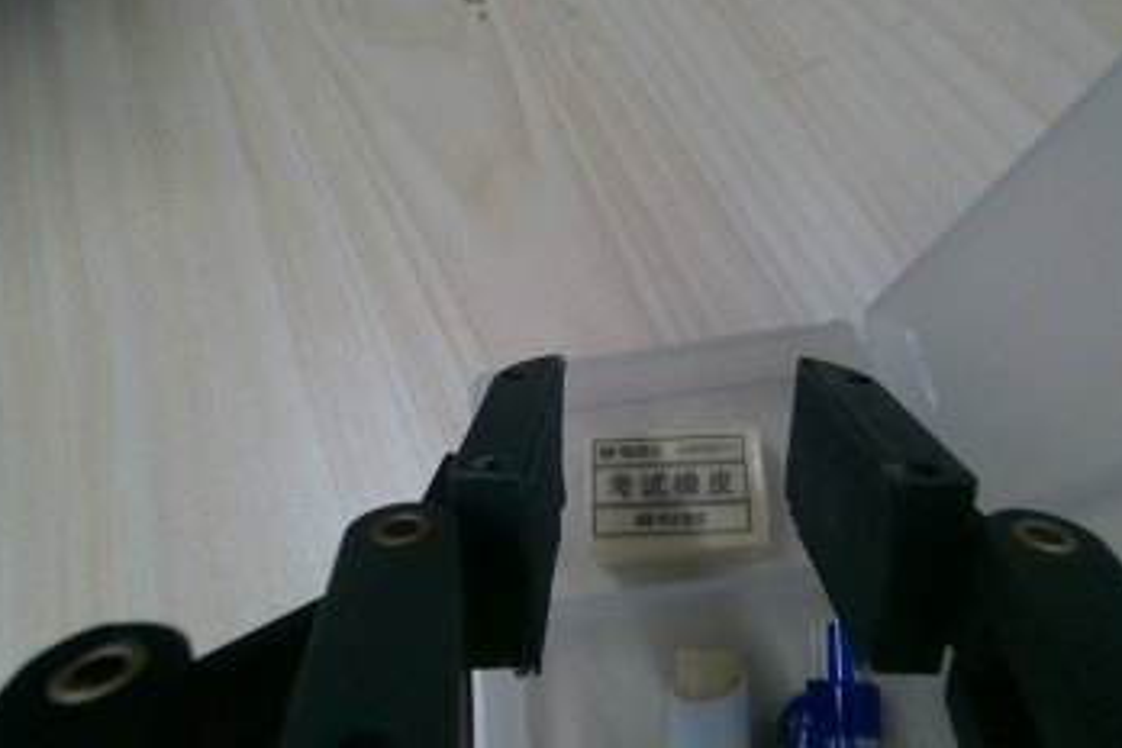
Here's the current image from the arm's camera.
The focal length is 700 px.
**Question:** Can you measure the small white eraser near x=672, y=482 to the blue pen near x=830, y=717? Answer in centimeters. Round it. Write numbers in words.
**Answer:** Four centimetres.

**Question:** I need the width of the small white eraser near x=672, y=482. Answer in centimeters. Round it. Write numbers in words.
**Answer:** Three centimetres.

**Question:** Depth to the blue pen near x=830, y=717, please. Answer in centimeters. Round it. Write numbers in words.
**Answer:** Eleven centimetres.

